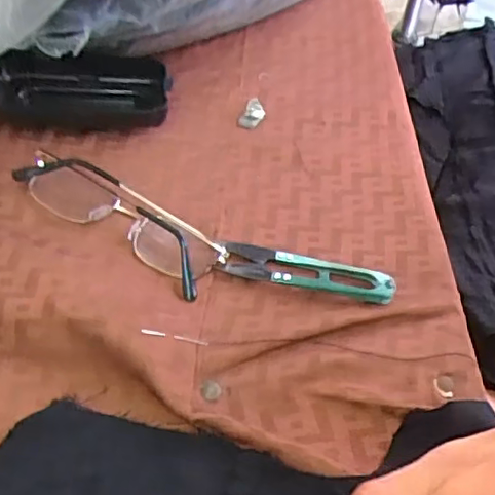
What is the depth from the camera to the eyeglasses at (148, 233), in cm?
35.4
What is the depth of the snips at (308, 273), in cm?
35.2
